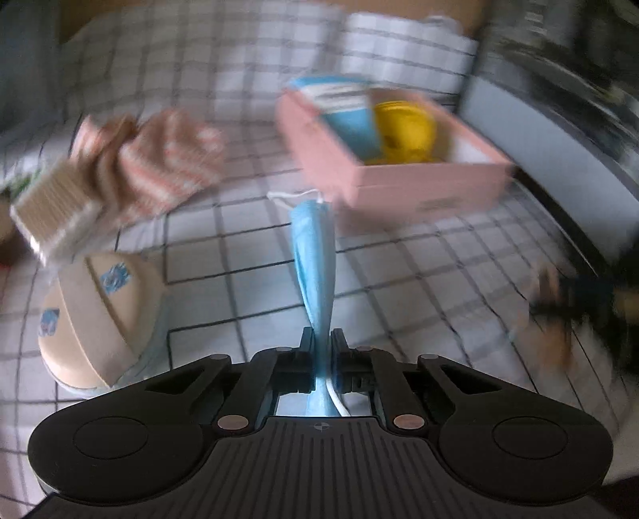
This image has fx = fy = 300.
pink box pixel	(x=419, y=184)
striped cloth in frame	True
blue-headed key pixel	Not in the image
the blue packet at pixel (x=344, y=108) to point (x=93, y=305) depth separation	13.0 centimeters
